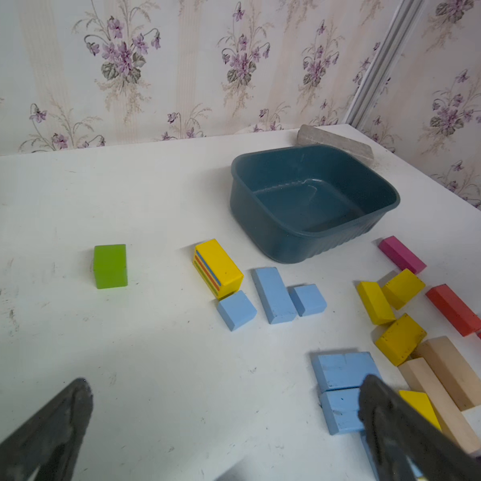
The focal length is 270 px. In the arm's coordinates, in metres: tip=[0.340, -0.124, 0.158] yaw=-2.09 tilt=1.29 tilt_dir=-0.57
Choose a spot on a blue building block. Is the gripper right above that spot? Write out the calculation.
Blue building block: pixel (237, 311)
Spot straight below the gripper: (193, 469)
Offset right in the picture ≈ 0.033 m
Offset up in the picture ≈ 0.117 m
Picture right, in the arm's axes = (cos(yaw), sin(yaw)) = (cos(-2.09), sin(-2.09)) = (-0.496, -0.868)
Picture up, in the arm's axes = (-sin(yaw), cos(yaw)) = (0.868, -0.496)
Move = offset right × picture right + offset up × picture up = 0.033 × (-0.496, -0.868) + 0.117 × (0.868, -0.496) = (0.085, -0.087) m
Target = tip + move = (0.340, -0.124) + (0.085, -0.087) = (0.425, -0.211) m
Length of the move = √(0.085² + (-0.087)²) = 0.122 m
Lined up (within 0.02 m)? 0.122 ≥ 0.02, so no
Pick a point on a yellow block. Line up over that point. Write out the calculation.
Yellow block: pixel (216, 267)
Spot straight below the gripper: (193, 469)
Offset right in the picture ≈ 0.008 m
Offset up in the picture ≈ 0.155 m
Picture right, in the arm's axes = (cos(yaw), sin(yaw)) = (cos(-2.09), sin(-2.09)) = (-0.496, -0.868)
Picture up, in the arm's axes = (-sin(yaw), cos(yaw)) = (0.868, -0.496)
Move = offset right × picture right + offset up × picture up = 0.008 × (-0.496, -0.868) + 0.155 × (0.868, -0.496) = (0.131, -0.084) m
Target = tip + move = (0.340, -0.124) + (0.131, -0.084) = (0.471, -0.208) m
Length of the move = √(0.131² + (-0.084)²) = 0.156 m
Already lined up (within 0.02 m)? 0.156 ≥ 0.02, so no
